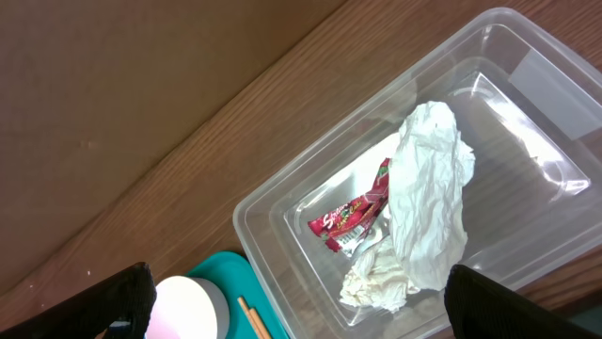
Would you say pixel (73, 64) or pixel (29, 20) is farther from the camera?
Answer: pixel (73, 64)
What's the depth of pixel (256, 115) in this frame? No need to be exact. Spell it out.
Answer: forty-five centimetres
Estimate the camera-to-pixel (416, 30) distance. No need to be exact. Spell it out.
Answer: thirty-eight centimetres
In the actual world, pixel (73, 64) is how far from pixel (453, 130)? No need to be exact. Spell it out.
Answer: thirty-eight centimetres
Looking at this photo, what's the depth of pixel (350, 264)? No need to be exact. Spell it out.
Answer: thirty-seven centimetres
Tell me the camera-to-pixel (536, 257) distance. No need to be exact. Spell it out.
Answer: twenty-nine centimetres
